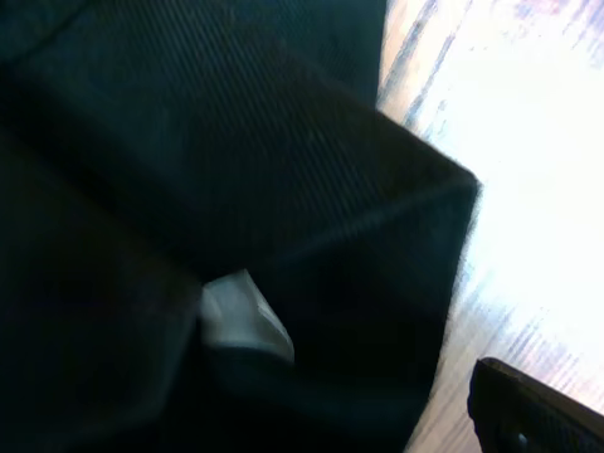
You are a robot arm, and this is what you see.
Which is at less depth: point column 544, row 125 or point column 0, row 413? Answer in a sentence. The nearer one is point column 0, row 413.
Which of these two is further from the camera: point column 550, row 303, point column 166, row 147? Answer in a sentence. I think point column 550, row 303.
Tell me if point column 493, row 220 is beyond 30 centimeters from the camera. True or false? False.
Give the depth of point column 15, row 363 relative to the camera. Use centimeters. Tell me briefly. Looks like 7.2 centimeters.
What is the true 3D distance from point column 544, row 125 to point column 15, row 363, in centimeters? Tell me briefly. Straight line: 13.7 centimeters.
